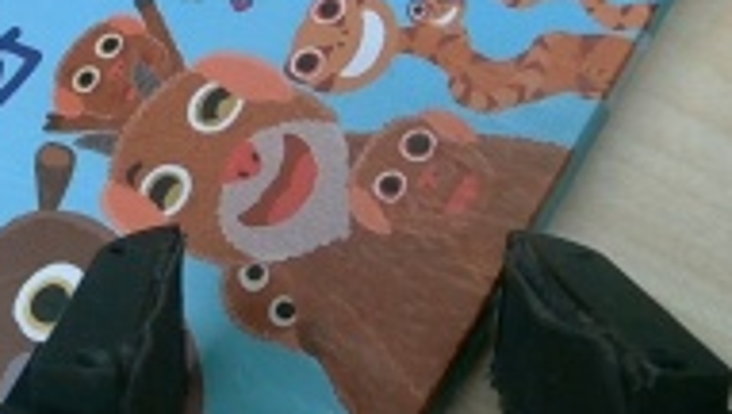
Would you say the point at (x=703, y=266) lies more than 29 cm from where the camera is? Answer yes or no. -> No
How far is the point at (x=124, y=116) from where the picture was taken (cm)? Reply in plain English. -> The camera sees the point at (x=124, y=116) at a depth of 12.3 cm.
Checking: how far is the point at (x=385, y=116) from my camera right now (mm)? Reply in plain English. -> From where the picture was taken, the point at (x=385, y=116) is about 111 mm away.
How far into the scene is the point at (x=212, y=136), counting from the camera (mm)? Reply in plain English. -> Looking through the camera, the point at (x=212, y=136) is about 116 mm away.
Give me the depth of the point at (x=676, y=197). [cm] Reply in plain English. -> The camera sees the point at (x=676, y=197) at a depth of 12.3 cm.
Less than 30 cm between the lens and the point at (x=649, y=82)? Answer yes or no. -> Yes
